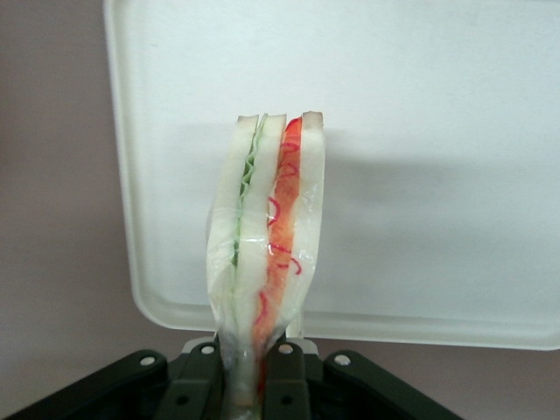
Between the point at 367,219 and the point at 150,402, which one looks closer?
the point at 150,402

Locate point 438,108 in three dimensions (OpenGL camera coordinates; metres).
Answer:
(0.107, 0.072, -0.231)

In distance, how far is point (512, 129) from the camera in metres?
0.235

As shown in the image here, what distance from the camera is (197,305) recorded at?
0.955 ft

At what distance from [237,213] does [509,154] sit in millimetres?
212

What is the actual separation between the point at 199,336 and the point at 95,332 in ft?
0.310

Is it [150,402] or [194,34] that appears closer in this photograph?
[150,402]

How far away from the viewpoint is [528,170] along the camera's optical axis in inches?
9.59

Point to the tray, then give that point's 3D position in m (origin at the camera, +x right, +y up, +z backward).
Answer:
(437,132), at (0.109, 0.057, -0.236)

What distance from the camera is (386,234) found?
10.38 inches

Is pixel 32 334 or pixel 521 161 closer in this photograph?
pixel 521 161

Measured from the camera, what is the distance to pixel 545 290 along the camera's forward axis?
0.904ft

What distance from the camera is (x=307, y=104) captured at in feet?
0.765

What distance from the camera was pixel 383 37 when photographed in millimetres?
218

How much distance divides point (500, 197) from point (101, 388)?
0.271 m

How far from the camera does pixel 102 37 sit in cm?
22.4

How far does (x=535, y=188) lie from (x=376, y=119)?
131 millimetres

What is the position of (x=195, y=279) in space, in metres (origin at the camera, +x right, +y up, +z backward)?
(-0.072, -0.054, -0.282)

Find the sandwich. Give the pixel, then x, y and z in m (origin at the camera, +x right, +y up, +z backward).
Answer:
(267,254), at (-0.006, -0.015, -0.129)
